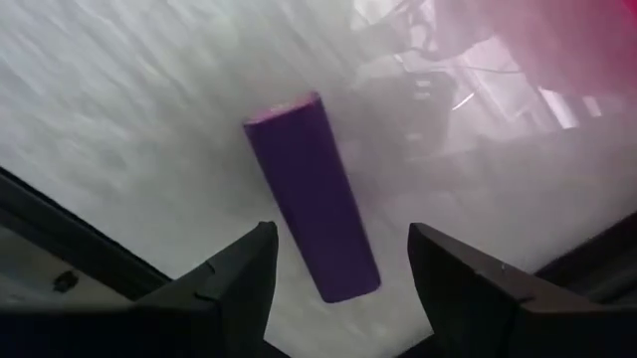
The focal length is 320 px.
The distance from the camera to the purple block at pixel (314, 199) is 10.8 cm.
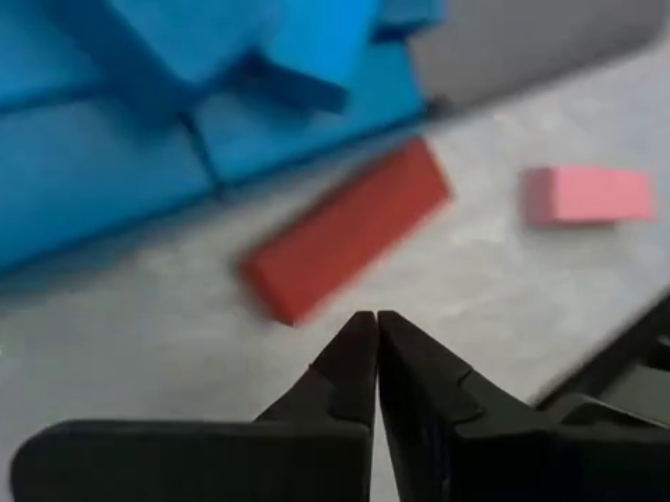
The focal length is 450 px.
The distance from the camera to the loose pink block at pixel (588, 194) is 20.5 cm.
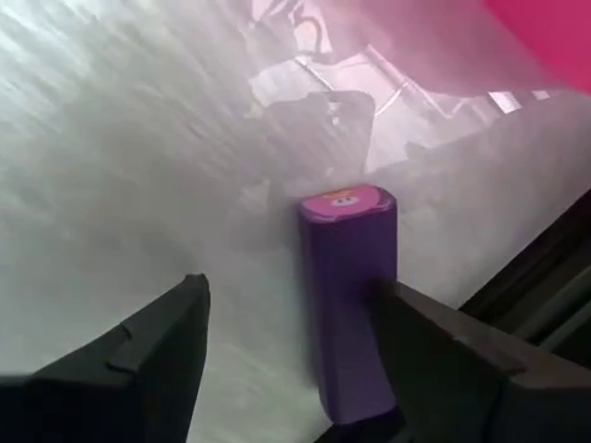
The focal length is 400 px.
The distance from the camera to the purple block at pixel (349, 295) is 11.0 cm.
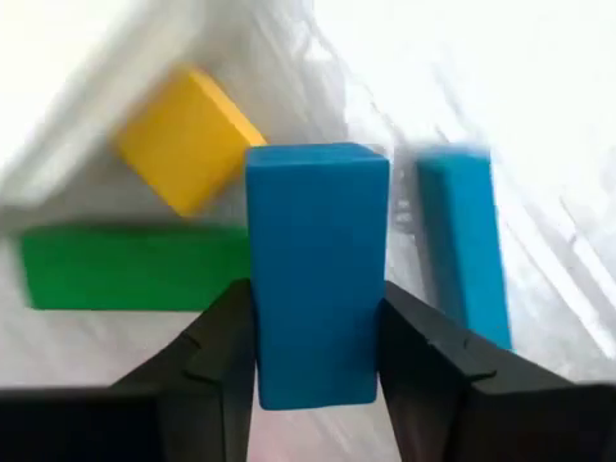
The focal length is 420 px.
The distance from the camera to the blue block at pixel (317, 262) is 9.1 cm.
